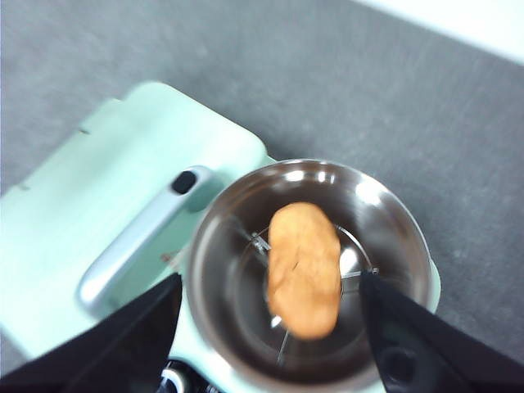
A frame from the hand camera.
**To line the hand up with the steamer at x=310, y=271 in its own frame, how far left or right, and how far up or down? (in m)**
0.026 m to the right, then 0.056 m down.

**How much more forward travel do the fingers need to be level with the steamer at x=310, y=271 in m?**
0.094 m.

